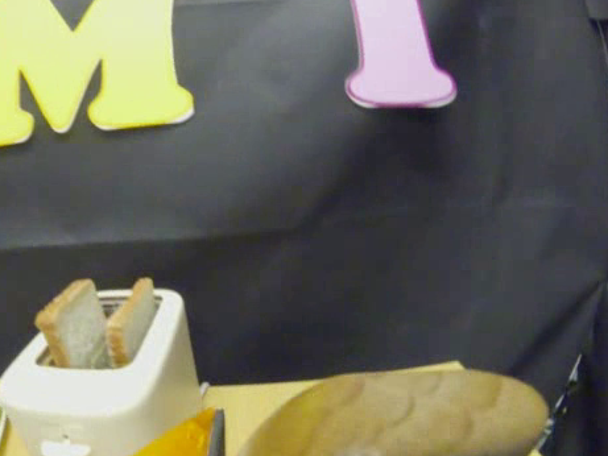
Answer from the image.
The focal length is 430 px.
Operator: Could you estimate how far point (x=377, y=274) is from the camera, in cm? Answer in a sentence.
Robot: The camera is separated from point (x=377, y=274) by 61.0 centimeters.
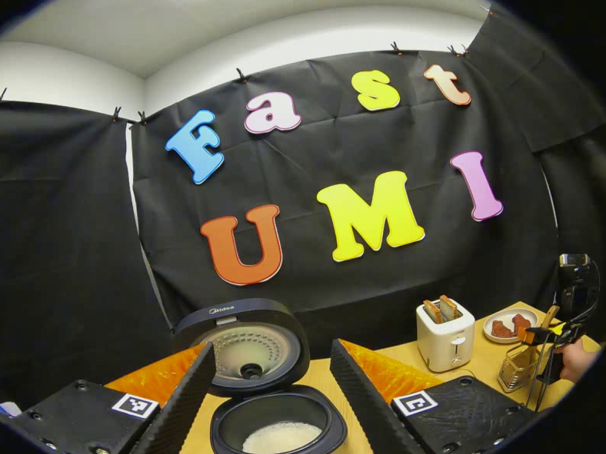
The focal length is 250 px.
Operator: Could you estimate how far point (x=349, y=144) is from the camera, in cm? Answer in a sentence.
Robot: The camera is separated from point (x=349, y=144) by 82.9 centimeters.
